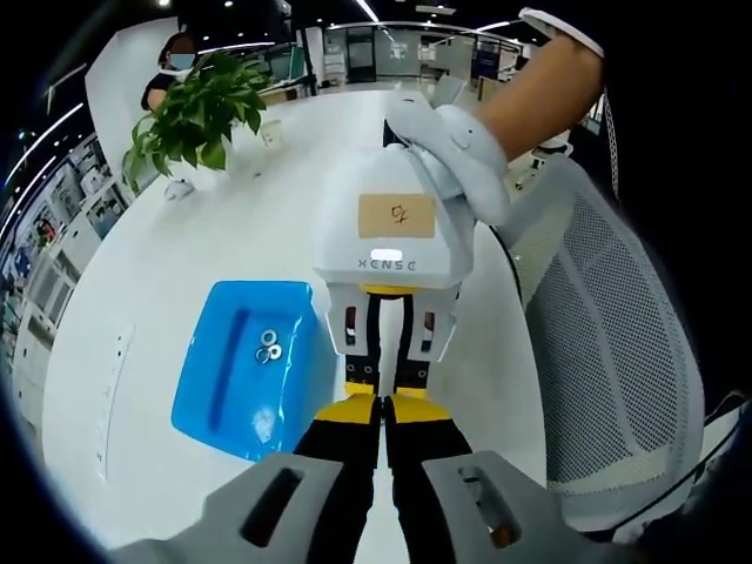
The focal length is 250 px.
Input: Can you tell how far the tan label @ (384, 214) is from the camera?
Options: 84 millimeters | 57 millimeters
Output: 84 millimeters
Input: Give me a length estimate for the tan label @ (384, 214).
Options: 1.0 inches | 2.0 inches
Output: 1.0 inches
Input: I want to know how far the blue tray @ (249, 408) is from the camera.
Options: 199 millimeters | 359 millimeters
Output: 199 millimeters
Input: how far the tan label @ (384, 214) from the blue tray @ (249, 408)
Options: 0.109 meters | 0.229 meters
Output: 0.229 meters
